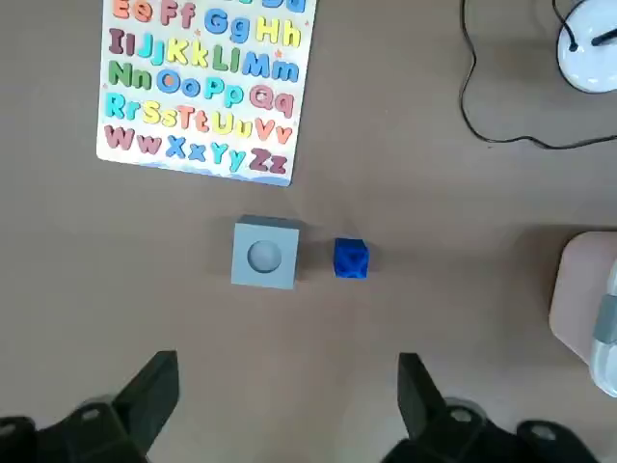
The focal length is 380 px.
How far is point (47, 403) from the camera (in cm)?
65.9
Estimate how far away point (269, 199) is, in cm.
59.4
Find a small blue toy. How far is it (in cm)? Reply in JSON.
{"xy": [352, 255], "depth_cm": 54.2}
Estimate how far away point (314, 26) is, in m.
0.543
